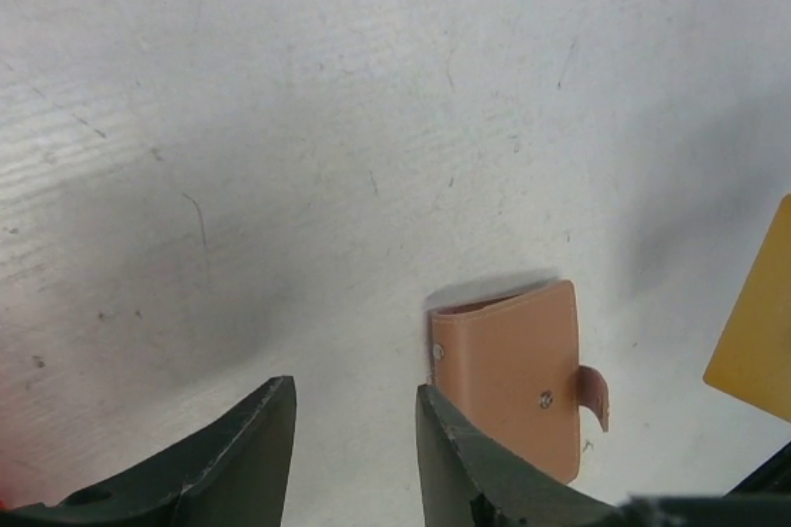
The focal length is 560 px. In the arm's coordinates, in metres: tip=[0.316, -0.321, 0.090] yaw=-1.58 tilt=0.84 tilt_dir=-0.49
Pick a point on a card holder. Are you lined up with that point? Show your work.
Card holder: pixel (506, 363)
Where the gripper would land if lowered vertically: (273, 347)
Gap right in the image ~ 0.099 m
Gap up in the image ~ -0.012 m
Image right, in the arm's axes = (cos(yaw), sin(yaw)) = (cos(-1.58), sin(-1.58)) = (-0.009, -1.000)
Image up, in the arm's axes = (-sin(yaw), cos(yaw)) = (1.000, -0.009)
Move = gap right * image right + gap up * image up = 0.099 * (-0.009, -1.000) + (-0.012) * (1.000, -0.009) = (-0.013, -0.099) m
New position = tip + move = (0.316, -0.321) + (-0.013, -0.099) = (0.303, -0.420) m
Length of the move = sqrt((-0.013)**2 + (-0.099)**2) = 0.100 m
Lined up (within 0.02 m)? 0.100 >= 0.02, so no
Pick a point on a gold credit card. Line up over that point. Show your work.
Gold credit card: pixel (766, 363)
Where the gripper would land if lowered vertically: (273, 347)
Gap right in the image ~ 0.173 m
Gap up in the image ~ -0.005 m
Image right, in the arm's axes = (cos(yaw), sin(yaw)) = (cos(-1.58), sin(-1.58)) = (-0.009, -1.000)
Image up, in the arm's axes = (-sin(yaw), cos(yaw)) = (1.000, -0.009)
Move = gap right * image right + gap up * image up = 0.173 * (-0.009, -1.000) + (-0.005) * (1.000, -0.009) = (-0.007, -0.173) m
New position = tip + move = (0.316, -0.321) + (-0.007, -0.173) = (0.309, -0.494) m
Length of the move = sqrt((-0.007)**2 + (-0.173)**2) = 0.173 m
Already lined up (within 0.02 m)? 0.173 >= 0.02, so no
